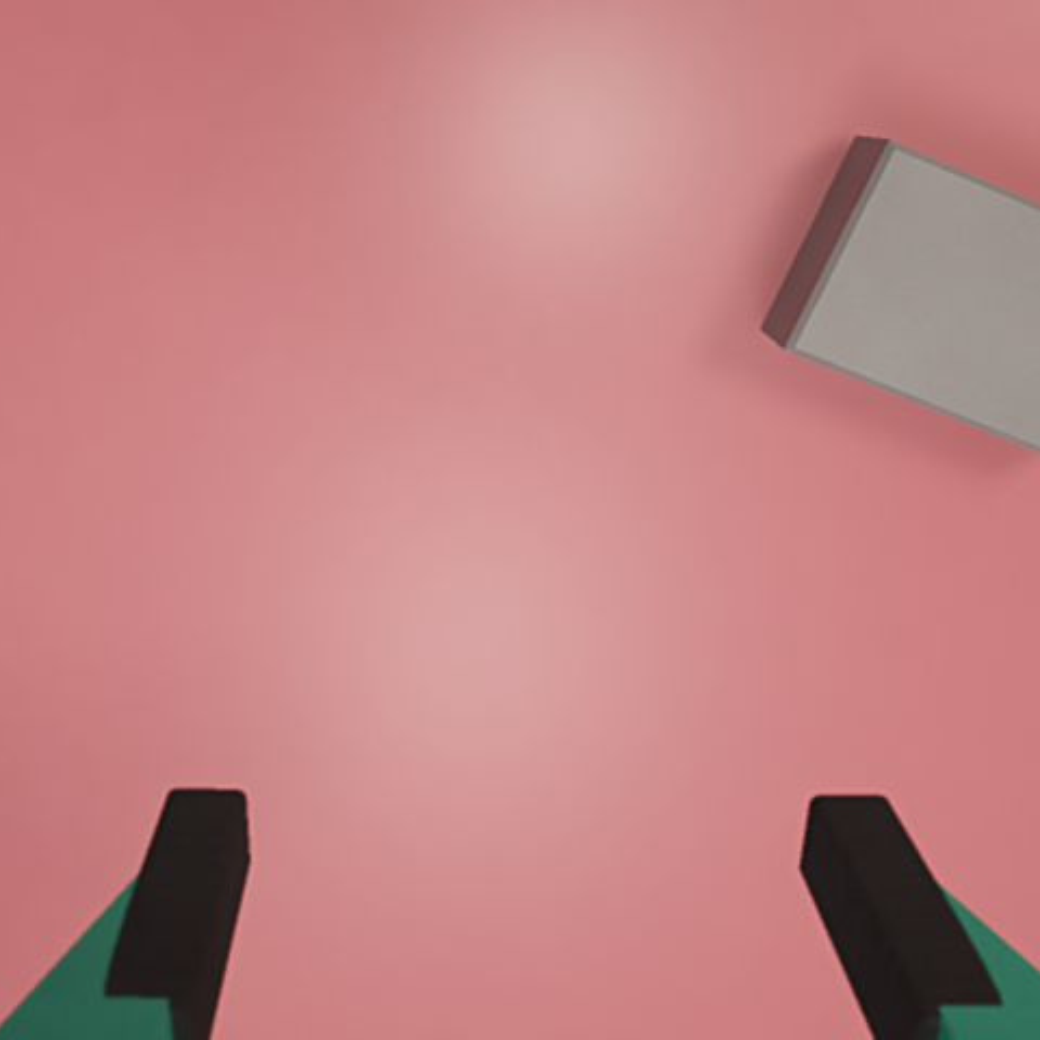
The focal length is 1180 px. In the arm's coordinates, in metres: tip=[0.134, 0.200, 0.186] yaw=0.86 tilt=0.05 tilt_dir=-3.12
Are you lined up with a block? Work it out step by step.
Block: pixel (986, 306)
Where the gripper would land: (504, 496)
Error right in the image ~ 0.077 m
Error up in the image ~ 0.041 m
Image right, in the arm's axes = (cos(yaw), sin(yaw)) = (cos(0.86), sin(0.86)) = (0.652, 0.758)
Image up, in the arm's axes = (-sin(yaw), cos(yaw)) = (-0.758, 0.652)
Move = error right * image right + error up * image up = 0.077 * (0.652, 0.758) + 0.041 * (-0.758, 0.652) = (0.019, 0.085) m
Goal = tip + move = (0.134, 0.200) + (0.019, 0.085) = (0.153, 0.285) m
Length of the move = sqrt(0.019**2 + 0.085**2) = 0.087 m
Lined up (within 0.02 m)? 0.087 >= 0.02, so no
